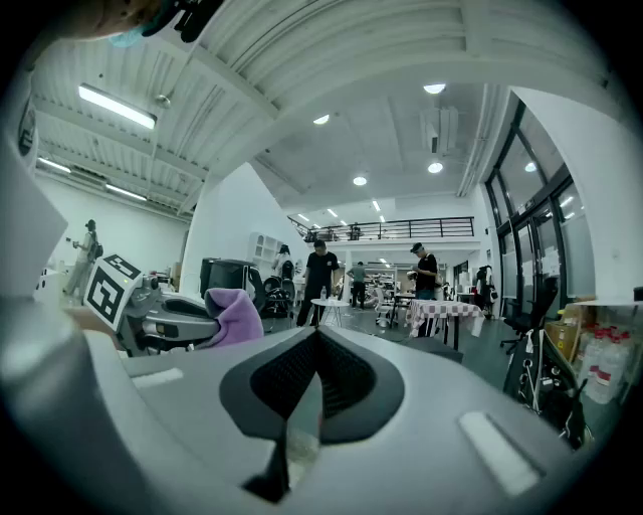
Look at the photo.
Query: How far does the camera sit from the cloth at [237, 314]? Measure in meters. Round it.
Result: 0.2 m
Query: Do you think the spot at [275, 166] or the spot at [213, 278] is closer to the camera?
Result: the spot at [213, 278]
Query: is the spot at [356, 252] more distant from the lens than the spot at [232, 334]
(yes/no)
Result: yes
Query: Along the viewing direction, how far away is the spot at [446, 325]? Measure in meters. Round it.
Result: 1.6 m
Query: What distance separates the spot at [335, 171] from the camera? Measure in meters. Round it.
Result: 6.1 m
